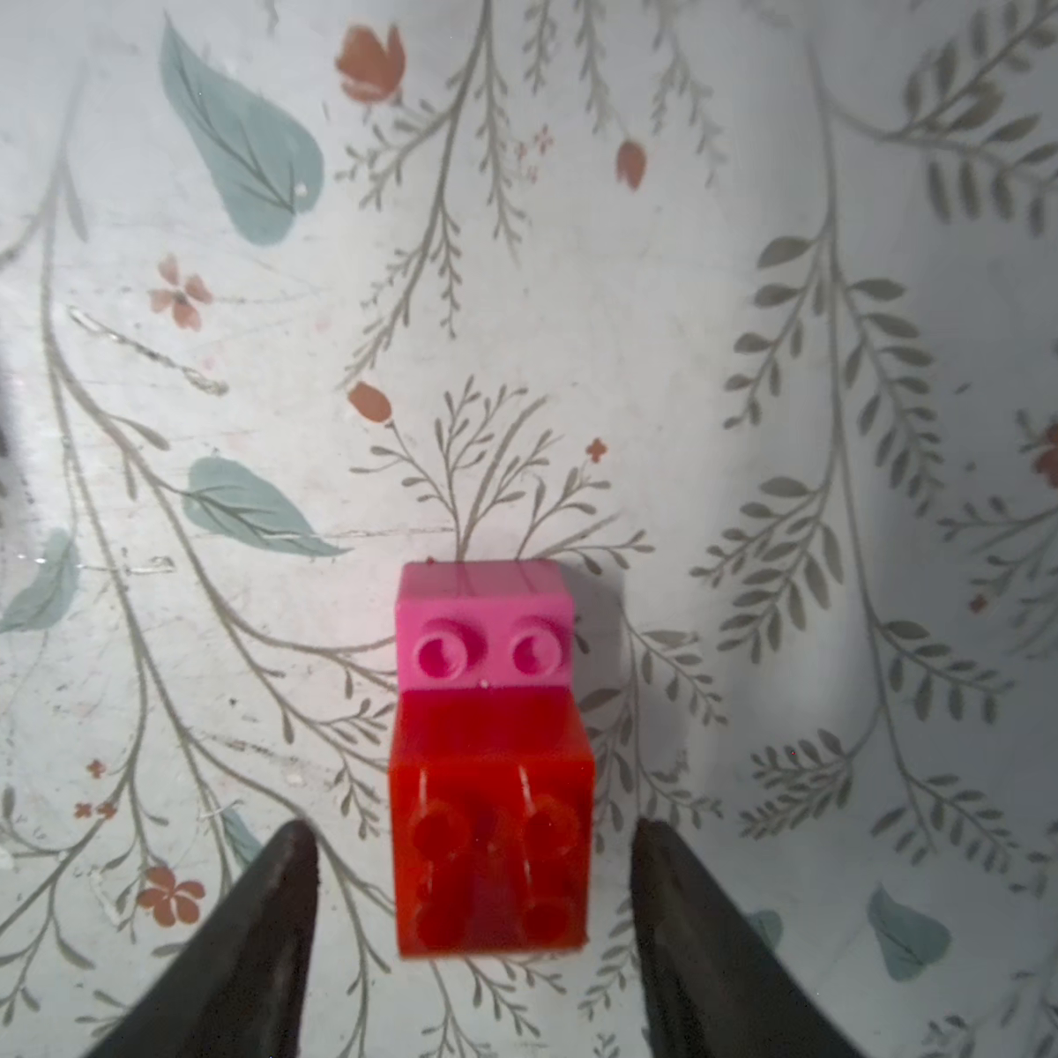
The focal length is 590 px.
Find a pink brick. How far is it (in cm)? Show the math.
Pixel: (480, 614)
Opposite edges: (397, 627), (572, 623)
Size in the image = sqrt((572 - 397)**2 + (627 - 623)**2) = 175 px
Real size ~ 3.1 cm
Distance from the camera = focal length * real size / size in the image = 590 * 3.1 / 175 = 10.5 cm
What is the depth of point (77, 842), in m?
0.134
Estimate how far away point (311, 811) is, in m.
0.135
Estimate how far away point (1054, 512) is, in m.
0.126
